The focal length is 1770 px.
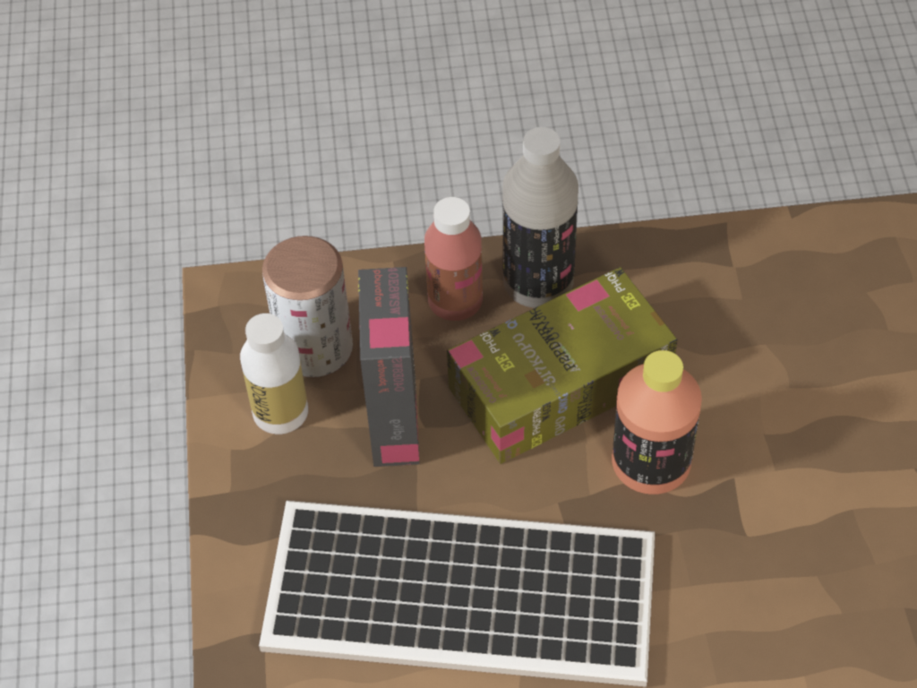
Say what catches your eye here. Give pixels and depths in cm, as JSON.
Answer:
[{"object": "bottle", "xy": [539, 221], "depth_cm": 147.0}, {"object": "keyboard", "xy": [461, 593], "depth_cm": 139.4}]

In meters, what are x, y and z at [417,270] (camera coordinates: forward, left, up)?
(1.597, 0.037, 0.066)

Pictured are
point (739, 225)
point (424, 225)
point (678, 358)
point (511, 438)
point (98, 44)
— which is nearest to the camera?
point (678, 358)

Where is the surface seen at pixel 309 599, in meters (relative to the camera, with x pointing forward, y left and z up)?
(1.394, 0.117, -0.201)

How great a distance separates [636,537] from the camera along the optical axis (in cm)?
141.9

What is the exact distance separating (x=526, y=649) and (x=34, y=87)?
6.407 ft

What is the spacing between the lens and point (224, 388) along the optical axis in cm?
153.0

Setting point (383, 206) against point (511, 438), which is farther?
point (383, 206)

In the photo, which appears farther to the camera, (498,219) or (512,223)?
(498,219)

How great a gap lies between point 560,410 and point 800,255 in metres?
0.294

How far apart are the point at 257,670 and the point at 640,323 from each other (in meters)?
0.425

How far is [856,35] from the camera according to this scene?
10.007ft

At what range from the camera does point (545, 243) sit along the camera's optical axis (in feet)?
4.902

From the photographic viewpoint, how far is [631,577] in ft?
4.595

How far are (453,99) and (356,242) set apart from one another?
1.109 ft

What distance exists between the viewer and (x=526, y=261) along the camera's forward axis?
1.518 m

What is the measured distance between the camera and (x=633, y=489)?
1463 mm

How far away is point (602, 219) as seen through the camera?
111.57 inches
